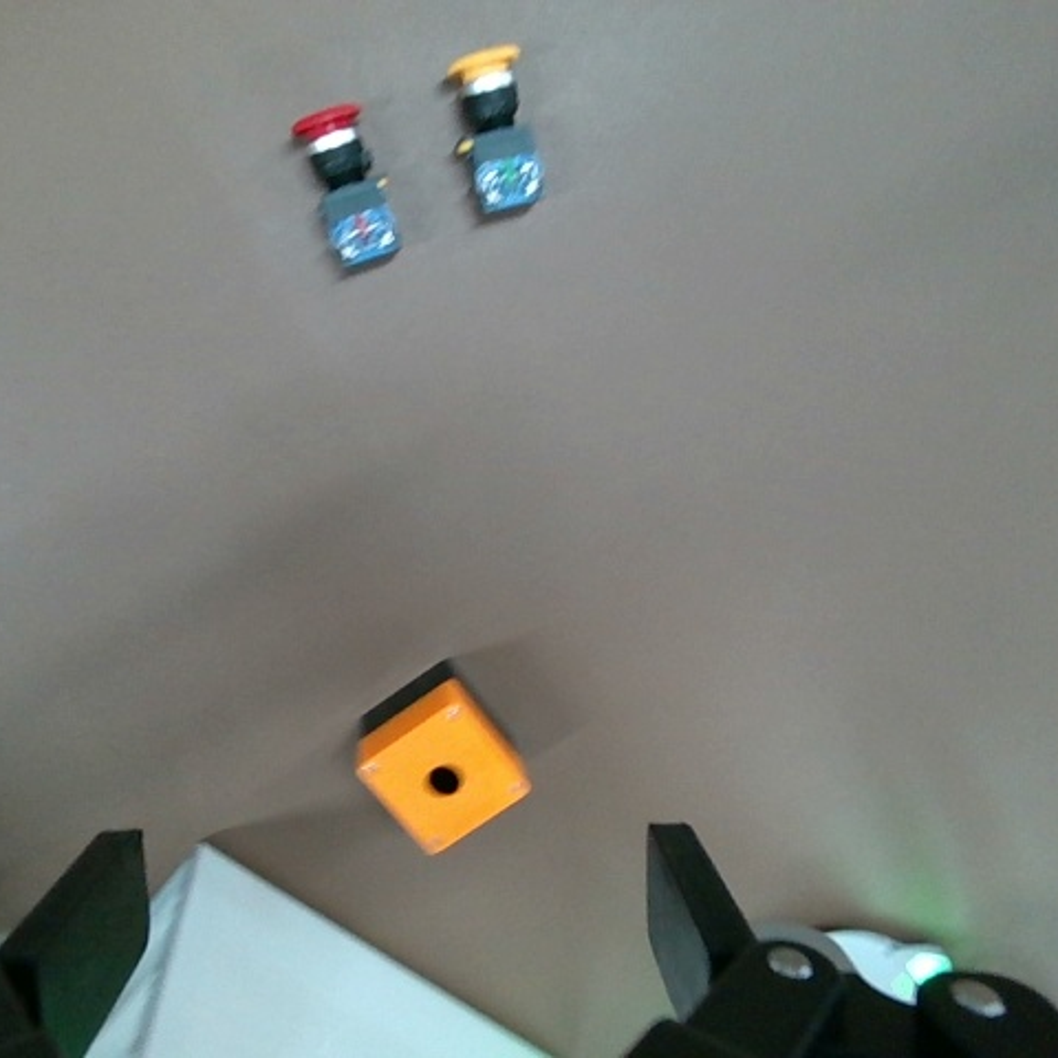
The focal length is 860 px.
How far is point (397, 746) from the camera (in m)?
0.499
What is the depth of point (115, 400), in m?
0.490
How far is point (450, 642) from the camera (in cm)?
55.1
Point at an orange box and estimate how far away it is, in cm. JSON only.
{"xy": [439, 765], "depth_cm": 51.6}
